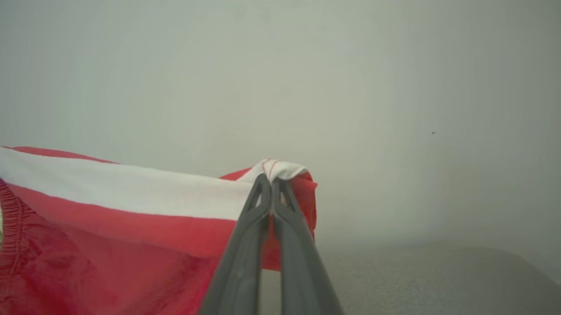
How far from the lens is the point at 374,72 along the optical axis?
426 mm

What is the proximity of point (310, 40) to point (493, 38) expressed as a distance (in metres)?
0.319

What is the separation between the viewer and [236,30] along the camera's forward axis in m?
0.436

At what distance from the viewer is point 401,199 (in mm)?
516

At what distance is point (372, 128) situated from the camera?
47.2 centimetres

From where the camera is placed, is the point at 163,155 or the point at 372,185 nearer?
the point at 372,185

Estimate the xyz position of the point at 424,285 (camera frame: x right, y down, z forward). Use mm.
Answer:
(243, 190, 351)

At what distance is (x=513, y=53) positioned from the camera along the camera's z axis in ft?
1.149

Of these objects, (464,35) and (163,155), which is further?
(163,155)

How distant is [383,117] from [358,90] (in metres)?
0.080

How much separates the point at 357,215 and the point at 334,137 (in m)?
0.218

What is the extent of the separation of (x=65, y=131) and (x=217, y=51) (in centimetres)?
58.5

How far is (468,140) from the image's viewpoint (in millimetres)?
438

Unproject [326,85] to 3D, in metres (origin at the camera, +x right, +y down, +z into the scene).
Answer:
(0.098, -0.190, 0.458)

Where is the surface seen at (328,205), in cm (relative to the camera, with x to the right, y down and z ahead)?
(12.7, 8.4, 56.2)

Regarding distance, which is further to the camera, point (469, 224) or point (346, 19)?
point (469, 224)

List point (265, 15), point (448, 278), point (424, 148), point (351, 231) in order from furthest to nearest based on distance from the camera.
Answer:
1. point (351, 231)
2. point (424, 148)
3. point (265, 15)
4. point (448, 278)

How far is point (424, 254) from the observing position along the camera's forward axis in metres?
0.417

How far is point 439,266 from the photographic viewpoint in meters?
0.384

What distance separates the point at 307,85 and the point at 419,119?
0.811 ft

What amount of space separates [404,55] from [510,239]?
517 millimetres

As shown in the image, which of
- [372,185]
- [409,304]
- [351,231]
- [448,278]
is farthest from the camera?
[351,231]

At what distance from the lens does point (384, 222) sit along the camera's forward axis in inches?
21.55
